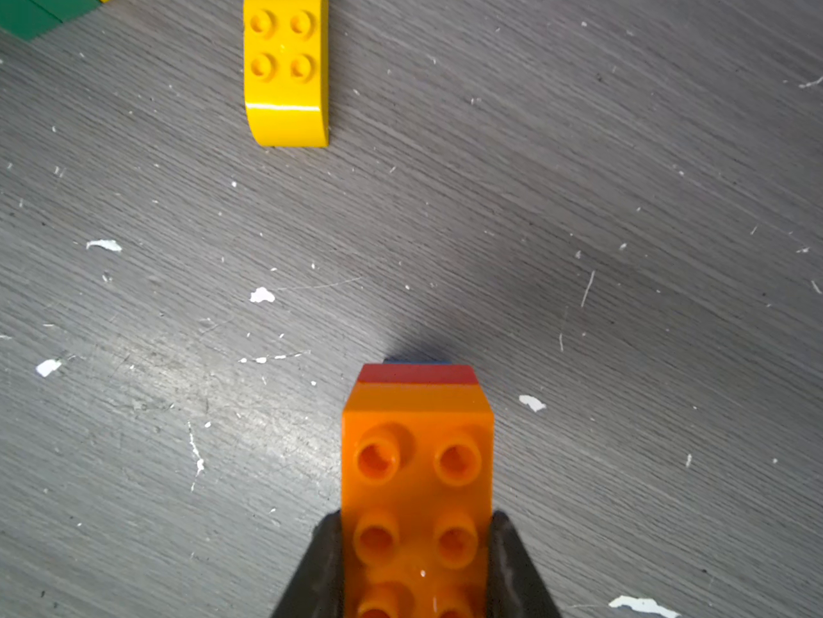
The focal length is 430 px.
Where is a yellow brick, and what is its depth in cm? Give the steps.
Position in the image: (285, 10)
Edge pixels: (245, 66), (327, 66)
Size in pixels = 327 - 245 = 82 px
True size ≈ 3.3 cm
Depth = focal length × true size / size in pixels = 430 × 3.3 / 82 = 17.3 cm
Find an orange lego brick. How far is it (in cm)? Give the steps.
Position in the image: (418, 417)
Edge pixels: (341, 516), (490, 518)
Size in pixels = √((490 - 341)² + (518 - 516)²) = 149 px
True size ≈ 3.0 cm
Depth = focal length × true size / size in pixels = 430 × 3.0 / 149 = 8.7 cm
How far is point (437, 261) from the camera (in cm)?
19.8
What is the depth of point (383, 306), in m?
0.199
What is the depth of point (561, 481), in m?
0.205
